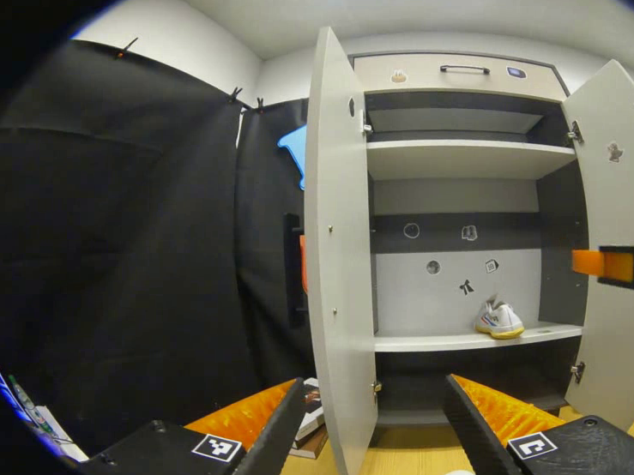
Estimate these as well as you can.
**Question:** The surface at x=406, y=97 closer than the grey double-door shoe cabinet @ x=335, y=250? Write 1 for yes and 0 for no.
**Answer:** 0

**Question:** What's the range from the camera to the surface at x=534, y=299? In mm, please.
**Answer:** 557 mm

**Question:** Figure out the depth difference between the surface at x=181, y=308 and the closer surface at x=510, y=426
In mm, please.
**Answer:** 703 mm

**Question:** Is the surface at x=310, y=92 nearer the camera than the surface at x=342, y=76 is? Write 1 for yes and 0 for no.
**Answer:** 1

